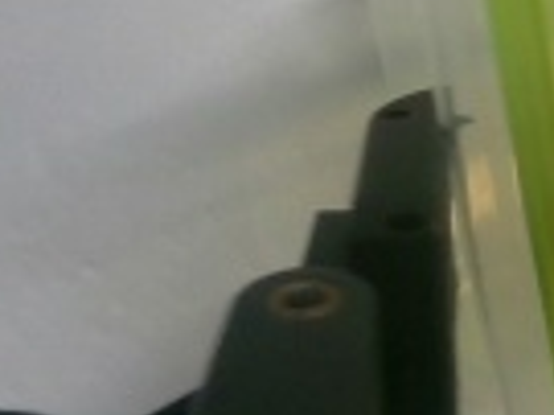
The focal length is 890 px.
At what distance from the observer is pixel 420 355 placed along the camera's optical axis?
0.080 m

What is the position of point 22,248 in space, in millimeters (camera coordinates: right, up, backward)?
(-33, -5, -130)

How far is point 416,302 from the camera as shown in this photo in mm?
80

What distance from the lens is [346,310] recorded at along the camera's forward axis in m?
0.073

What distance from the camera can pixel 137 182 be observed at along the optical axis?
136 millimetres

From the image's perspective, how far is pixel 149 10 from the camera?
0.141 meters

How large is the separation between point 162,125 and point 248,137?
0.013 metres

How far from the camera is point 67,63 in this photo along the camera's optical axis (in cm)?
13.6

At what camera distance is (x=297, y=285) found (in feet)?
0.254

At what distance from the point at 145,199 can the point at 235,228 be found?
0.045ft

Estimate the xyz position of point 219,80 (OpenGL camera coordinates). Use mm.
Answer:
(-8, 20, -142)

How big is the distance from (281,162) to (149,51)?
25 mm

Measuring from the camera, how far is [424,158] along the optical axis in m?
0.096

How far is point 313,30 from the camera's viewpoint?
0.489 feet

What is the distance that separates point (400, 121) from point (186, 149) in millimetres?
43

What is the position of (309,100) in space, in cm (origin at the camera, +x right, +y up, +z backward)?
(0.6, 1.7, -14.6)

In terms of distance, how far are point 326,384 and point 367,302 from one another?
0.012m
